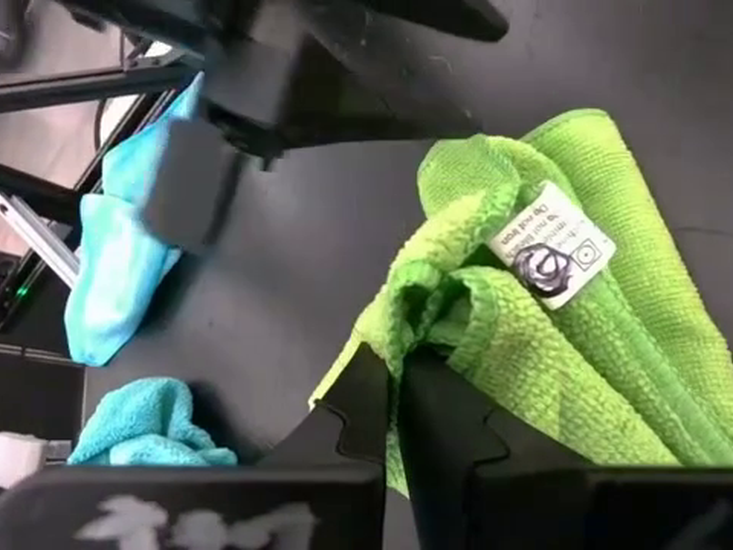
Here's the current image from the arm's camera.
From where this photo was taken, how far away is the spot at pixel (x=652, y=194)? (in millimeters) Roughly 186 millimetres.
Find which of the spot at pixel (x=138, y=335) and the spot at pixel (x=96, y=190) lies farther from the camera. The spot at pixel (x=96, y=190).
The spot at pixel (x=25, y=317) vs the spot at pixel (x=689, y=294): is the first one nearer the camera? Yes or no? No.
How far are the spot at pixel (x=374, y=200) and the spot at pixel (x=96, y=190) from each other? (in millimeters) Roughly 414 millimetres.
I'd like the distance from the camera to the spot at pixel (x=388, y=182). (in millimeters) Roughly 275 millimetres.
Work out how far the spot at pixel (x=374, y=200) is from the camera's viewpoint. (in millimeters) Roughly 279 millimetres.
